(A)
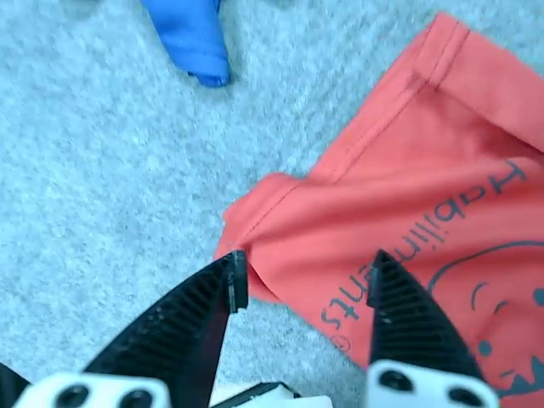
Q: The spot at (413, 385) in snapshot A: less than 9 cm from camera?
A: Yes
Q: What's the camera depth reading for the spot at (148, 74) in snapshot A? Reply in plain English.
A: Roughly 22.8 cm from the viewpoint.
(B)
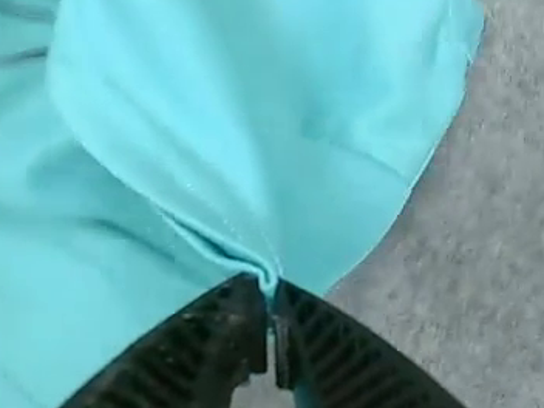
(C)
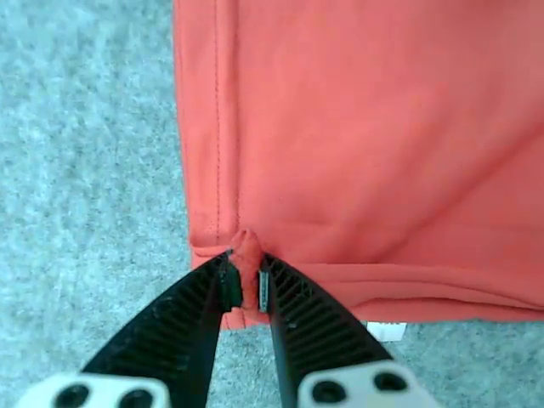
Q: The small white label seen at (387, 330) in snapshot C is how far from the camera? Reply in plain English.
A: The camera is 15.3 cm from the small white label seen at (387, 330) in snapshot C.
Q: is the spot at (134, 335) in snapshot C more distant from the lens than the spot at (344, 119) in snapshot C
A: No
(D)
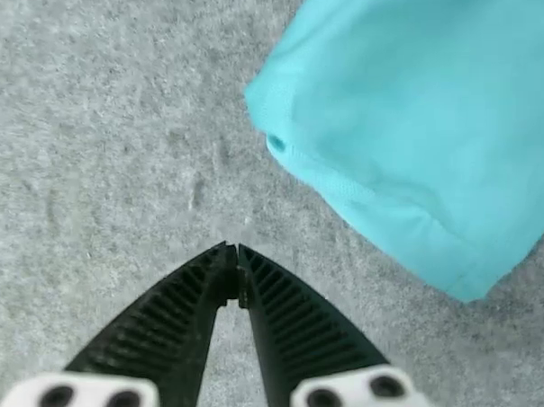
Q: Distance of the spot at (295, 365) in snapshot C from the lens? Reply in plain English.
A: About 8.2 cm.
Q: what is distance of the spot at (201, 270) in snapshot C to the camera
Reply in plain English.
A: About 11.6 cm from the camera.
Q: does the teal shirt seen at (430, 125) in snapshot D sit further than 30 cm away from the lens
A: No
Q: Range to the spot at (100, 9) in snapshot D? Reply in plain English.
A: The spot at (100, 9) in snapshot D sits about 21.5 cm away.
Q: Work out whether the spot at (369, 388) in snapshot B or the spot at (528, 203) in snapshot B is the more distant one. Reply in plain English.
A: The spot at (528, 203) in snapshot B, it's more distant.
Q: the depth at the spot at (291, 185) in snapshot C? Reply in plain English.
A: It's roughly 14.1 cm from the lens.
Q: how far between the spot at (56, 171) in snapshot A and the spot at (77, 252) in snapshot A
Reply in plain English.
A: About 5.1 cm apart.
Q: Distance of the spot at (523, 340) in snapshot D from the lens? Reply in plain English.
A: About 25.6 cm from the camera.
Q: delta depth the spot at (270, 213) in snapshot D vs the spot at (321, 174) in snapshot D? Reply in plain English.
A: Around 4.3 cm, I think.
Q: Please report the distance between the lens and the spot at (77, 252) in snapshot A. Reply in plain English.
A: Depth: 23.9 cm.
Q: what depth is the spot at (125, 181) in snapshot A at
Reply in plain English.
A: Approximately 23.3 cm.
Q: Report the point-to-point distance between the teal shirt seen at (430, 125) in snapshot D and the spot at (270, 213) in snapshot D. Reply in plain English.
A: Roughly 9.7 cm in a straight line.
